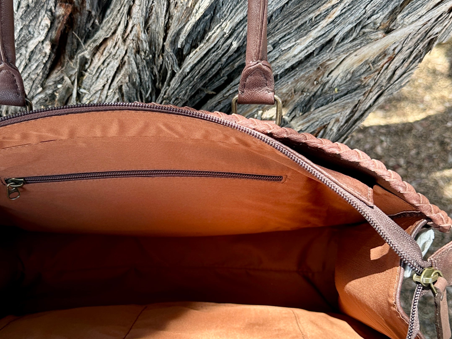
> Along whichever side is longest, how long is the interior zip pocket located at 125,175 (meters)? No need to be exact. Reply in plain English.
0.17 m or so.
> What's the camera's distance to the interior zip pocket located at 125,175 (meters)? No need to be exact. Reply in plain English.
Maybe 0.35 m.
